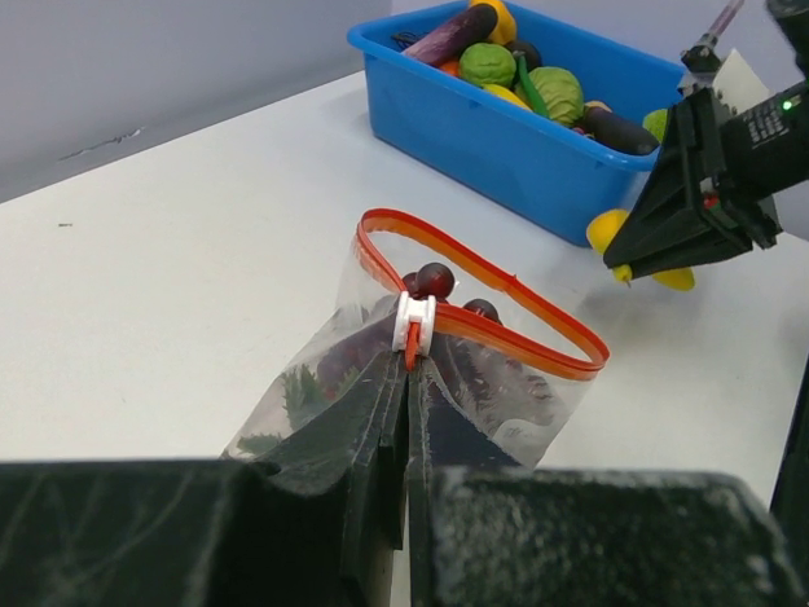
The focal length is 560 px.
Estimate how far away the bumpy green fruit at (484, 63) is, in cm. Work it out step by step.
Physical size ≈ 6.6 cm
Endpoints: (459, 62), (515, 65)
Size in pixels = √((515 − 459)² + (65 − 62)²) = 56 px
Depth = focal length × physical size ÷ size in pixels = 560 × 6.6 ÷ 56 = 66.0 cm
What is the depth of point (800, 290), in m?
0.599
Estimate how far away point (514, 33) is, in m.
0.744
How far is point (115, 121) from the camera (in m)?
0.644
